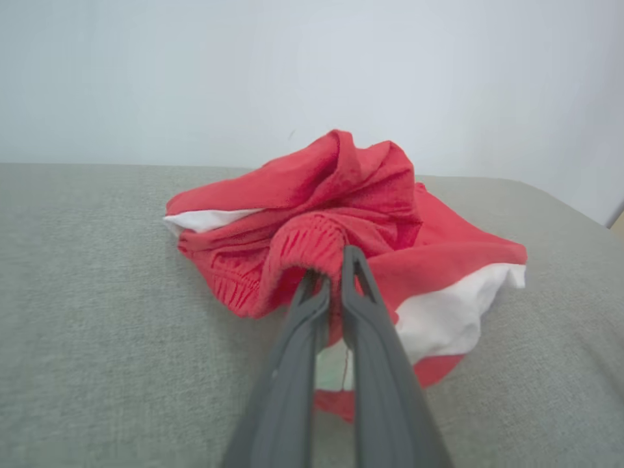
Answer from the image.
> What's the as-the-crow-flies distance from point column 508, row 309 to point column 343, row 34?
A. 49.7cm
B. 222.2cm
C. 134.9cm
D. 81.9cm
A
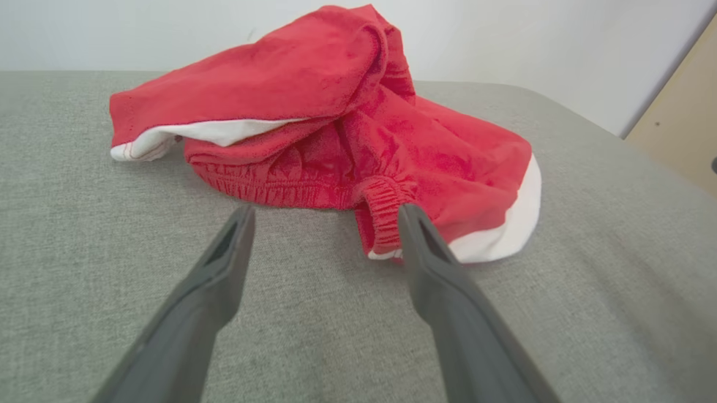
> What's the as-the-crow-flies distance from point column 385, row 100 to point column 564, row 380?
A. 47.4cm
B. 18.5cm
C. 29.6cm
B
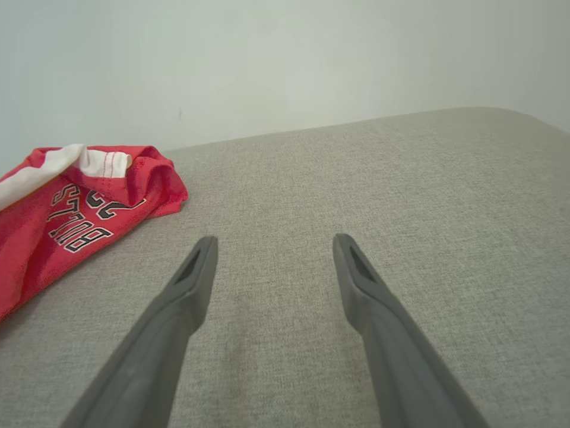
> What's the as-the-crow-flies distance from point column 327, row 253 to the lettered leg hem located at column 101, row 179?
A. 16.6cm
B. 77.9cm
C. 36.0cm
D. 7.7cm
A
